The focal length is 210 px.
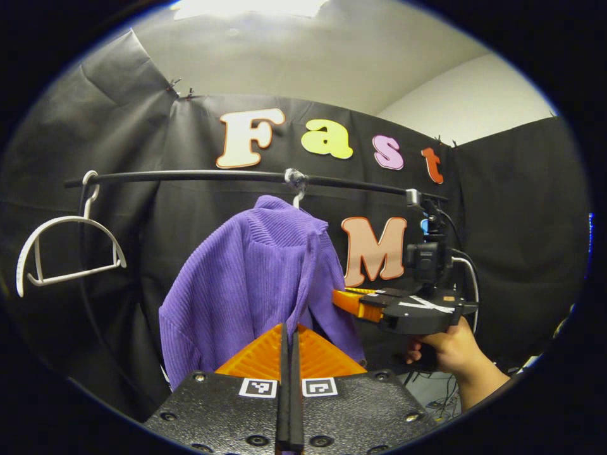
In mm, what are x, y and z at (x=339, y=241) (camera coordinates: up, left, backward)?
(-55, -129, -719)

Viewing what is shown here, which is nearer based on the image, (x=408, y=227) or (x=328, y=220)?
(x=328, y=220)

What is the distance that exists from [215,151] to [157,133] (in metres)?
0.259

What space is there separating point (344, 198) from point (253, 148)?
1.337ft

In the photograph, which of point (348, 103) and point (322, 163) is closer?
point (322, 163)

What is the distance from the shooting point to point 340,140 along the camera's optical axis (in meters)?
0.792

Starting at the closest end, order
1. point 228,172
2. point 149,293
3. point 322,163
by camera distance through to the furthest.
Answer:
1. point 228,172
2. point 149,293
3. point 322,163

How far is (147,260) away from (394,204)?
3.221 ft

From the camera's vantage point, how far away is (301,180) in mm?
324

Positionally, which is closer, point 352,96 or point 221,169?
point 221,169

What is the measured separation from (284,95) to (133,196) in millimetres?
1757

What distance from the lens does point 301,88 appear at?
1.451m

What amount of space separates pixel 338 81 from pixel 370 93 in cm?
36.7

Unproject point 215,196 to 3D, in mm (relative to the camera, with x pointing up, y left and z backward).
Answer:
(124, 303, -642)

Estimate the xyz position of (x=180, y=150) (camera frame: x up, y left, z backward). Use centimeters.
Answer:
(33.6, 46.0, -61.2)

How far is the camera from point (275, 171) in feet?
2.306

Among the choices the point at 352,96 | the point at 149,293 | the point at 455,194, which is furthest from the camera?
the point at 352,96

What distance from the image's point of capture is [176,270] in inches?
21.47

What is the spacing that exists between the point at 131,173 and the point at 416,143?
1269 millimetres

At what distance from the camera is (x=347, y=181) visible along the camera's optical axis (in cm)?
36.8

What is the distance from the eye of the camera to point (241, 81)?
4.137 feet

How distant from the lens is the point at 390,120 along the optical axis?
5.649 feet

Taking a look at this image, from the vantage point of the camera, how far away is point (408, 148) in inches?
36.06
